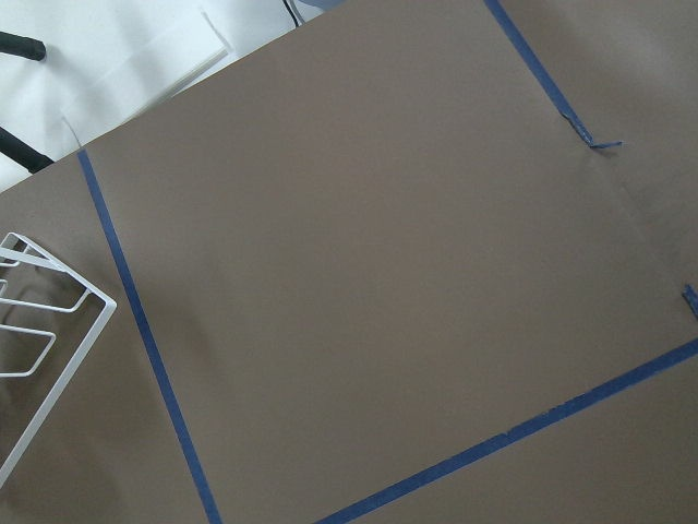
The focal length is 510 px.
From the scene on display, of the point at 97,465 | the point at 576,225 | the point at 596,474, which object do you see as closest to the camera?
the point at 596,474

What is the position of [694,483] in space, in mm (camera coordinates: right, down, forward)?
(239, 151, 350)

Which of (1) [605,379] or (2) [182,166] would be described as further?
(2) [182,166]

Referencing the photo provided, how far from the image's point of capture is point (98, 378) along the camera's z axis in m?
0.441

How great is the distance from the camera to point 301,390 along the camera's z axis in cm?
40.9

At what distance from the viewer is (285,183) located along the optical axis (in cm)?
44.6

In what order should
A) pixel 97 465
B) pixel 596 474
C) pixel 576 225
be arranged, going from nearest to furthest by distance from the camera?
pixel 596 474
pixel 576 225
pixel 97 465

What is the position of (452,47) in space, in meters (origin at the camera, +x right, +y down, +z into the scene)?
(0.090, -0.190, 0.444)

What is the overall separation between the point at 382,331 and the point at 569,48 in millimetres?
284

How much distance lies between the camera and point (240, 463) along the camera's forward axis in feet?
1.333

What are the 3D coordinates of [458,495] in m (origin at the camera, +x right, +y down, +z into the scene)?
(0.080, 0.170, 0.374)

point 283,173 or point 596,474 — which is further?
point 283,173

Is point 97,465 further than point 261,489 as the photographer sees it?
Yes

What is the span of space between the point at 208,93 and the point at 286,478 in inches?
13.72

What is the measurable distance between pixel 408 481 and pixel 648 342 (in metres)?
0.205

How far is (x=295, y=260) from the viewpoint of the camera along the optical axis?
431 mm

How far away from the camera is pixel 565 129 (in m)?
0.413

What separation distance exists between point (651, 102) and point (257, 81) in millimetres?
336

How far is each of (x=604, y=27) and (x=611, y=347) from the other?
26.5 cm

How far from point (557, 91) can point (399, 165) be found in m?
0.143

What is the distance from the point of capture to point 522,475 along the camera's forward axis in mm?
369

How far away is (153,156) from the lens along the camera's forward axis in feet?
1.558

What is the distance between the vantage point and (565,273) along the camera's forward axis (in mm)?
391
